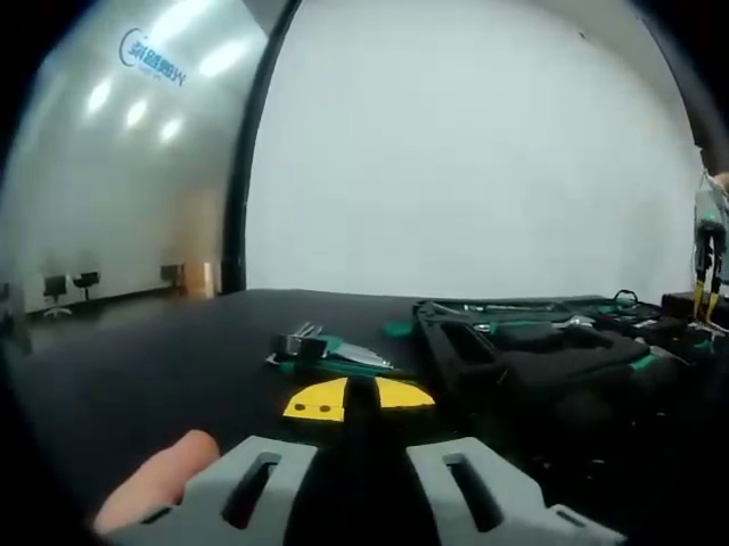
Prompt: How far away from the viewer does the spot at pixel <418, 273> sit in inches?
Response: 24.5

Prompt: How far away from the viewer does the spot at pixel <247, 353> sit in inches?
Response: 8.1

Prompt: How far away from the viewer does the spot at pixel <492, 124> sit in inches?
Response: 22.1

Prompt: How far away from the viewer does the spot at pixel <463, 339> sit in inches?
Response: 8.2

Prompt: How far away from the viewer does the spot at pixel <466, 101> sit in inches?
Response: 22.1

